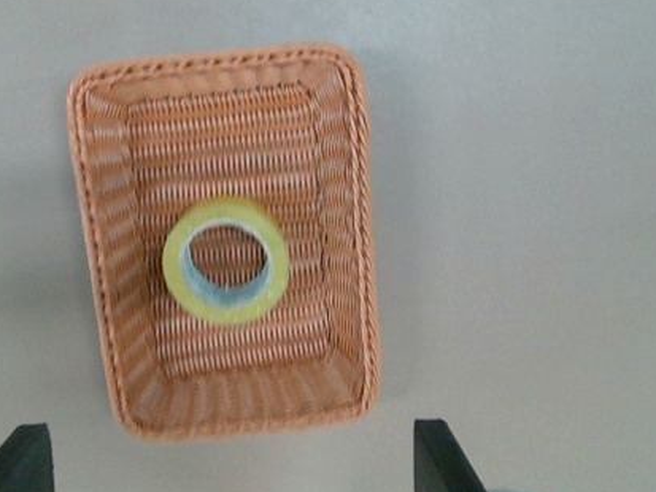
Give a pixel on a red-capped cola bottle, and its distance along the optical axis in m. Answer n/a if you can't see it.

n/a

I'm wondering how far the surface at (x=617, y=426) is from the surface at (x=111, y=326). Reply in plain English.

The real-world distance between the surface at (x=111, y=326) and the surface at (x=617, y=426) is approximately 0.526 m.

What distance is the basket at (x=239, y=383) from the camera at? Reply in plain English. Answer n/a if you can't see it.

The camera depth at the basket at (x=239, y=383) is 0.612 m.

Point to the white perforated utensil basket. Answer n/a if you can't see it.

n/a

